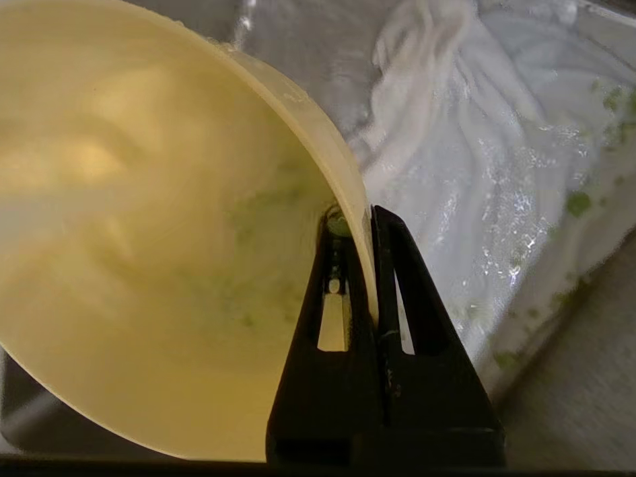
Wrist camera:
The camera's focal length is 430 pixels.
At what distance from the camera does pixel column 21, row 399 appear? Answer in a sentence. The camera is separated from pixel column 21, row 399 by 37.4 cm.
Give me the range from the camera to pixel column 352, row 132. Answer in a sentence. From the look of it, pixel column 352, row 132 is 39.4 cm from the camera.
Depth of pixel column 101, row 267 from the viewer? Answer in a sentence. Measured from the camera, pixel column 101, row 267 is 19.3 cm away.
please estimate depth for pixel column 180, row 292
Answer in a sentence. In camera coordinates, pixel column 180, row 292 has a depth of 20.0 cm.
